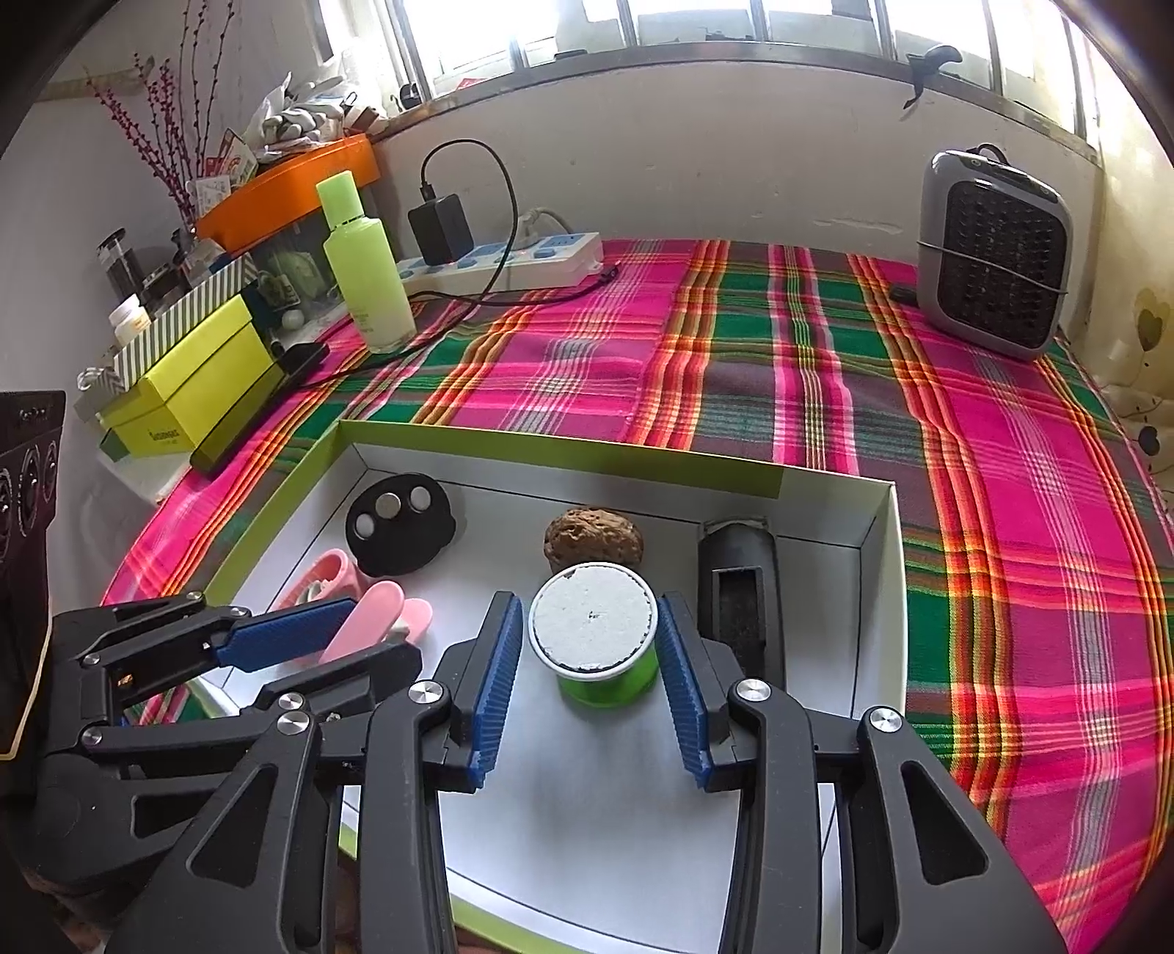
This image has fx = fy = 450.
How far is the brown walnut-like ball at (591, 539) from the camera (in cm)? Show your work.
Actual span ≈ 3.1 cm
Edge pixels: (543, 541), (642, 537)
Span in pixels = √((642 - 543)² + (541 - 537)²) = 99 px
Distance from the camera = focal length · actual span / span in pixels = 450 · 3.1 / 99 = 14.1 cm
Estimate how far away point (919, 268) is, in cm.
21.5
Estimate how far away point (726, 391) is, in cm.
21.1
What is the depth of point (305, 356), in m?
0.336
